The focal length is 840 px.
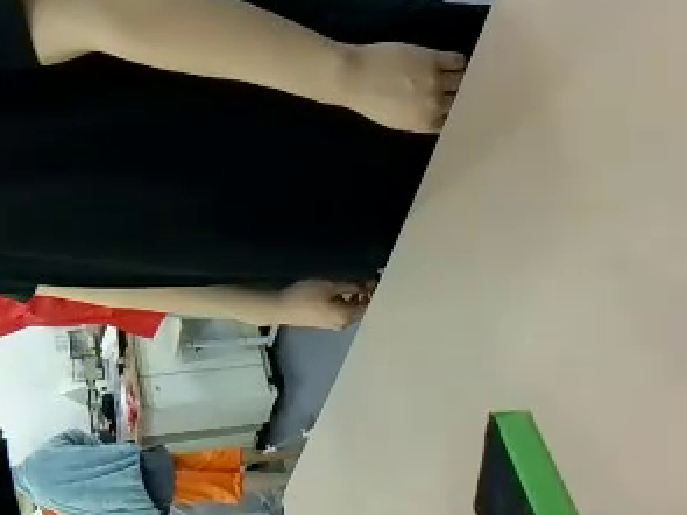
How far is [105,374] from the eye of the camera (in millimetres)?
5025

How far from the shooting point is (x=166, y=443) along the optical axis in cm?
436.0

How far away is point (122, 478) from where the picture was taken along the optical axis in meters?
3.867

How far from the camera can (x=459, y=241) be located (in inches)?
27.75

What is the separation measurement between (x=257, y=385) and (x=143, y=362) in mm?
631

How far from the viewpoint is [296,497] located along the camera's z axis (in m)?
1.263

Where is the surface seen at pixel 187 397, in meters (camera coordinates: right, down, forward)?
(-0.814, 0.743, 4.372)

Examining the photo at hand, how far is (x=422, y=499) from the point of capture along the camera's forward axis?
32.03 inches

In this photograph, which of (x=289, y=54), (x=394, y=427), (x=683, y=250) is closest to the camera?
(x=683, y=250)

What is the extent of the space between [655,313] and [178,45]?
1.399 feet

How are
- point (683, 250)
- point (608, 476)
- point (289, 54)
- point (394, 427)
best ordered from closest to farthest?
point (683, 250) → point (608, 476) → point (289, 54) → point (394, 427)

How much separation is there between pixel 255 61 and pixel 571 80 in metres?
0.268

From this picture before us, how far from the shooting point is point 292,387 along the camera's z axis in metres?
4.407

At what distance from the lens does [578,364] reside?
55.4 cm

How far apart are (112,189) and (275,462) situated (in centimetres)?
372.0

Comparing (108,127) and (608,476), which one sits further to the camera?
(108,127)

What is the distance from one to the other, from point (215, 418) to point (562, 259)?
4.015 metres

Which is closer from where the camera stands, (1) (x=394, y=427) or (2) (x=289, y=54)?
(2) (x=289, y=54)

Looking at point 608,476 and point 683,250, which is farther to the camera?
point 608,476

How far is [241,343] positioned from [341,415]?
140.81 inches

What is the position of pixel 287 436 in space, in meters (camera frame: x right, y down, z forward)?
(-0.294, 0.977, 4.530)

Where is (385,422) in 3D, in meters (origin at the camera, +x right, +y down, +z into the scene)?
(0.047, 0.177, 0.897)

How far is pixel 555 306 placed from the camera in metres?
0.577
